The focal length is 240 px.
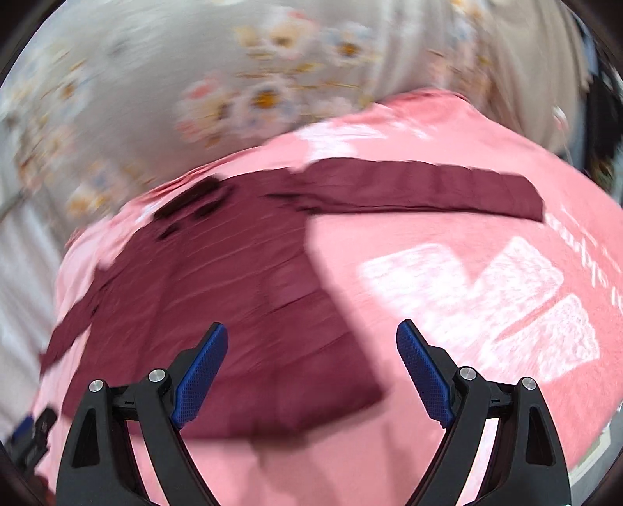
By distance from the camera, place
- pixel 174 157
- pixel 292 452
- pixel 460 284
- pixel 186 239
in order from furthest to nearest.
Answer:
pixel 174 157 → pixel 186 239 → pixel 460 284 → pixel 292 452

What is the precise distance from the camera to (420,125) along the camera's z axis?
1.817 feet

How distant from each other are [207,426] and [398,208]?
329mm

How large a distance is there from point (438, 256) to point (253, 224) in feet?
0.891

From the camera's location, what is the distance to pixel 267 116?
0.627 metres

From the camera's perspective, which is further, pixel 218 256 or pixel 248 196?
pixel 248 196

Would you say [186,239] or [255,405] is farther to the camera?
[186,239]

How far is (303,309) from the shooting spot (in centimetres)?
22.2

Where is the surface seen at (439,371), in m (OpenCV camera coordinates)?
(0.045, 0.041, 0.069)

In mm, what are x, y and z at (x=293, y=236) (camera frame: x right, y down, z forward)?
(-24, -22, 317)

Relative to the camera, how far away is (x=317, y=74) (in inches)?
22.56

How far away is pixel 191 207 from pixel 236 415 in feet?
1.635

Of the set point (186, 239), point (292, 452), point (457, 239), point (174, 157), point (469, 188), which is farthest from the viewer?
point (174, 157)

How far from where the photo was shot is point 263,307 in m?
0.241

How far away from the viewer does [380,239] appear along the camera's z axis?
28.4cm

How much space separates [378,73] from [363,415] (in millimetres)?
824

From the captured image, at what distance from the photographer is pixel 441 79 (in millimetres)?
585

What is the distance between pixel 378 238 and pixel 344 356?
6.28 inches

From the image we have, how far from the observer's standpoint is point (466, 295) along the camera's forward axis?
0.645ft

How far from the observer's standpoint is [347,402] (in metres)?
0.145

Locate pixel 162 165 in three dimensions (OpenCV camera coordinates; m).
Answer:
(-0.463, -0.276, 0.615)

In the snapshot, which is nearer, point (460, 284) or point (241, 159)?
point (460, 284)

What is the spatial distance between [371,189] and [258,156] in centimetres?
39.6
